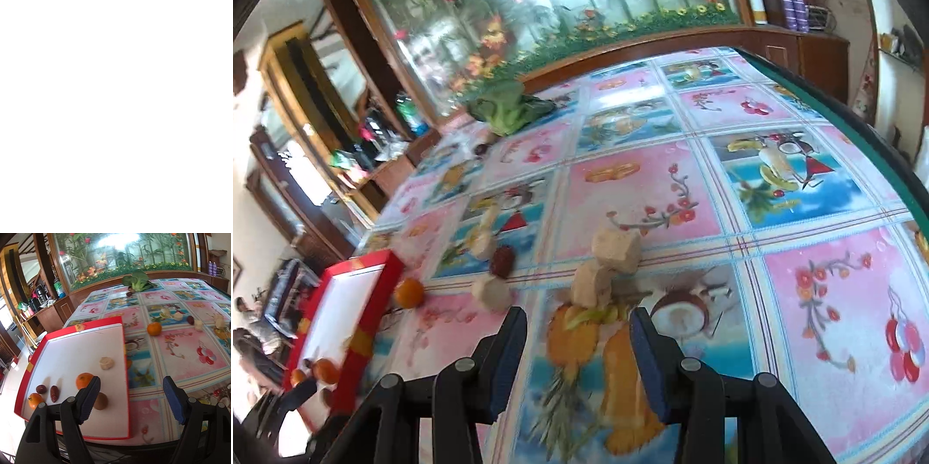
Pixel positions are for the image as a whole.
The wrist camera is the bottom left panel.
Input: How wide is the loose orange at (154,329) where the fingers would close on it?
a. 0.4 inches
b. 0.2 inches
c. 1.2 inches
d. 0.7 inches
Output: c
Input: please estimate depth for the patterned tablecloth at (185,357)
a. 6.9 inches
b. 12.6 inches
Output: a
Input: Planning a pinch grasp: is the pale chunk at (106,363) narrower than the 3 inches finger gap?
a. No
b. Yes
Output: b
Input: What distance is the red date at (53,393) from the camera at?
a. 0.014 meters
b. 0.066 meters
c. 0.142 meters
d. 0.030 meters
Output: c
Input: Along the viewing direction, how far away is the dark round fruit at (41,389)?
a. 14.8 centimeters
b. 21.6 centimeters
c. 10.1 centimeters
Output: a
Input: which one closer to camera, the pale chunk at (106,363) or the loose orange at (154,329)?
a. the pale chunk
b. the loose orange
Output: a
